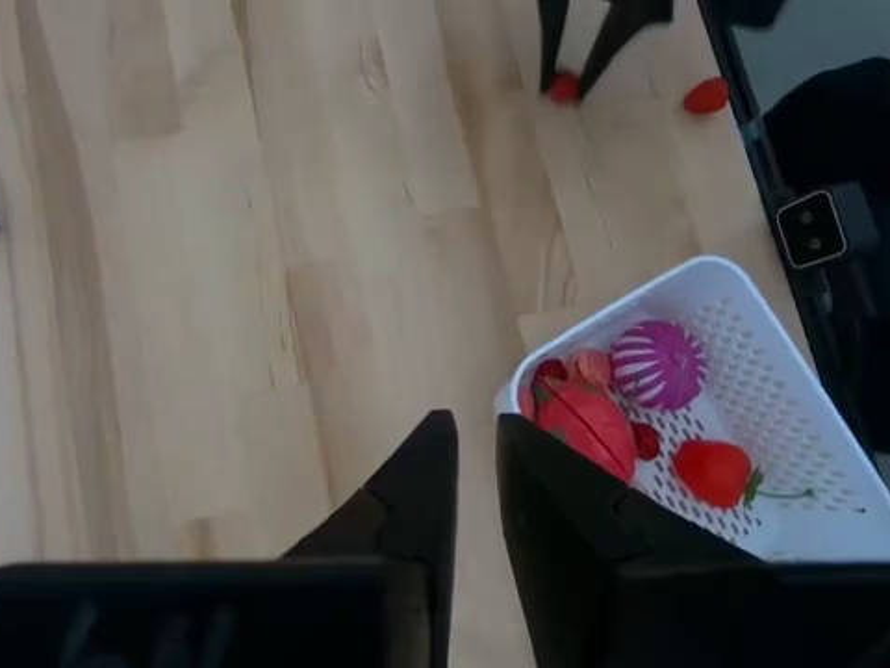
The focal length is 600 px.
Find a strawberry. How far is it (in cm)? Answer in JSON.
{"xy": [712, 474], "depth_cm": 35.9}
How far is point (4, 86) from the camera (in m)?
0.383
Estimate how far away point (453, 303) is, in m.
0.389
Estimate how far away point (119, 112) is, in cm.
38.8
